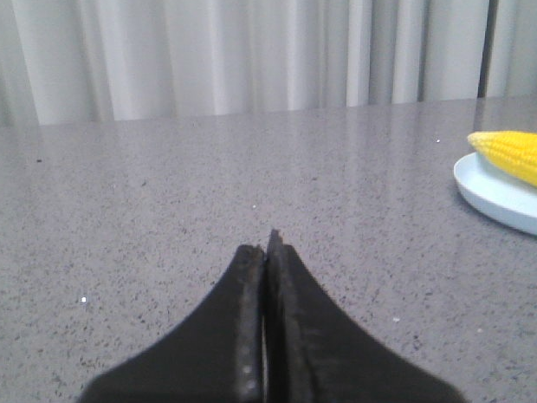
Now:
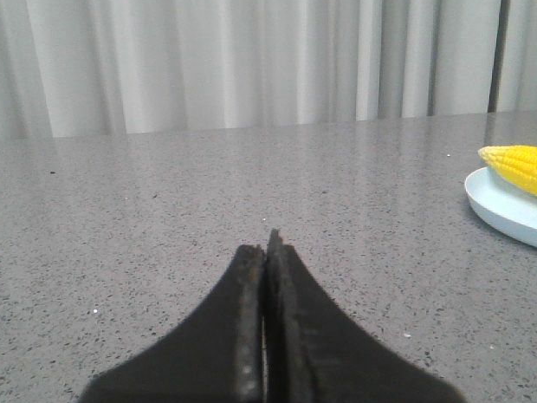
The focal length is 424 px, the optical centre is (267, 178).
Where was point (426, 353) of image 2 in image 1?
[415, 336]
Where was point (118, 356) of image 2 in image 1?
[106, 344]
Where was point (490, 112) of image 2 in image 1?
[480, 97]
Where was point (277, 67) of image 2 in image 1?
[267, 52]
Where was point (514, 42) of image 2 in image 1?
[504, 28]
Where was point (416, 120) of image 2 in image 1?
[406, 105]
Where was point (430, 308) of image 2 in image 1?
[419, 293]
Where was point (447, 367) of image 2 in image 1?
[435, 351]
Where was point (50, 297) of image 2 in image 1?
[38, 286]
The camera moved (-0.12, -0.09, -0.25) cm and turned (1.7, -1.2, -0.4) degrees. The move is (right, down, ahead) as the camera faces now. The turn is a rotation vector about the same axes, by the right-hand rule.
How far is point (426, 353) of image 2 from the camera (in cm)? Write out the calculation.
Match in image 1: (415, 336)
Lens distortion: small
With the camera's turn undone = (415, 336) rotated by (-1.7, 1.2, 0.4) degrees = (426, 353)
Disparity in x = 426 - 426 = 0 px, too small to triangulate
Depth by eye ≈ 22.6 cm
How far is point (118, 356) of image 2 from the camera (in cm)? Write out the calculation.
Match in image 1: (106, 344)
Lens distortion: small
With the camera's turn undone = (106, 344) rotated by (-1.7, 1.2, 0.4) degrees = (113, 356)
Disparity in x = 113 - 118 = -5 px, too small to triangulate
Depth by eye ≈ 23.3 cm
